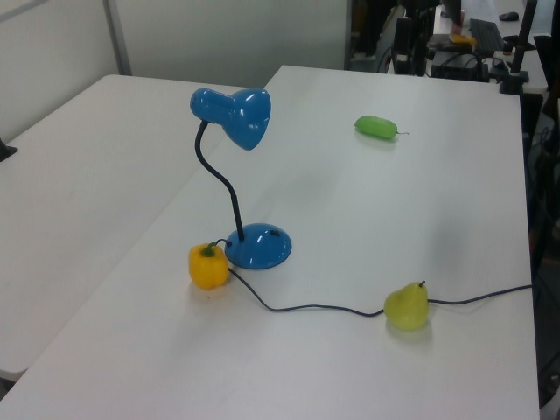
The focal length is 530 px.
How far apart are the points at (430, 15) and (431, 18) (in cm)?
0.9
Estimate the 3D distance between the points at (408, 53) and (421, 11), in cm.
7.9
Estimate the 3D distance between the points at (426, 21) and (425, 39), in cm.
5.5
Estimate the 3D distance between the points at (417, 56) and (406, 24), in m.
0.140
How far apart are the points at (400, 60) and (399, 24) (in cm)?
6.7
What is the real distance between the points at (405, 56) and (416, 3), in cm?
9.2
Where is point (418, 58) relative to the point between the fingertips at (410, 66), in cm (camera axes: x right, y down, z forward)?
2.3, -2.5, 2.8
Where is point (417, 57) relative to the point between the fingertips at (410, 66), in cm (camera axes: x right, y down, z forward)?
2.1, -2.7, 2.8
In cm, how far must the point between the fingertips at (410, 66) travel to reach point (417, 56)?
4.4
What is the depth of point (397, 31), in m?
0.947
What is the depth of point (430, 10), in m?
1.023
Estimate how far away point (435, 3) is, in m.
0.947
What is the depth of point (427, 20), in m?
0.987
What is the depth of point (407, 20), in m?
0.934
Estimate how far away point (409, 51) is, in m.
0.967
